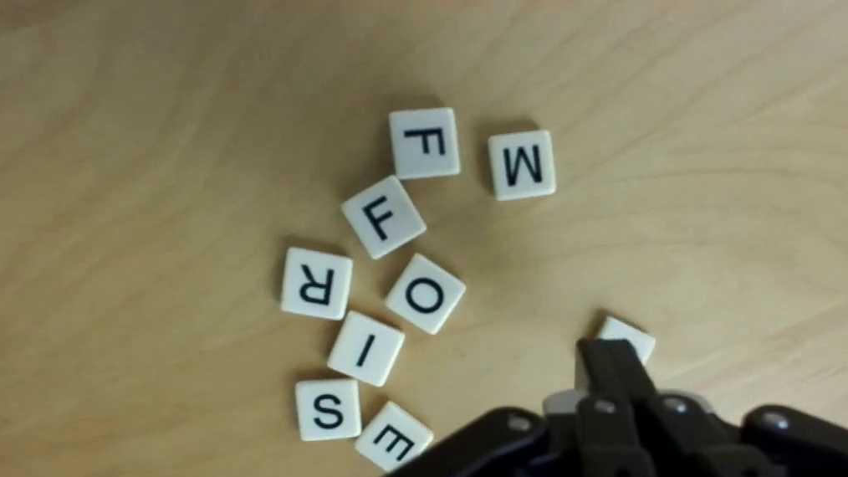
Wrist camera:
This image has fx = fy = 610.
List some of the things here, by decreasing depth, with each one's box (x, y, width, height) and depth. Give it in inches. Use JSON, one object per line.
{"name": "white letter tile", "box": [355, 402, 78, 70], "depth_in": 7.7}
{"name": "white letter tile", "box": [295, 379, 66, 62], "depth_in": 7.5}
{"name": "white letter tile", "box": [386, 254, 80, 80], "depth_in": 7.4}
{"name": "white letter tile", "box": [328, 311, 77, 76], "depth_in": 7.4}
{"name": "white letter tile", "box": [488, 131, 68, 70], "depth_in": 7.2}
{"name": "white letter tile", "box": [281, 248, 72, 73], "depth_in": 7.1}
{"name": "white letter tile", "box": [342, 176, 85, 83], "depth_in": 7.1}
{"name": "white letter tile", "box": [389, 108, 72, 72], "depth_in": 7.0}

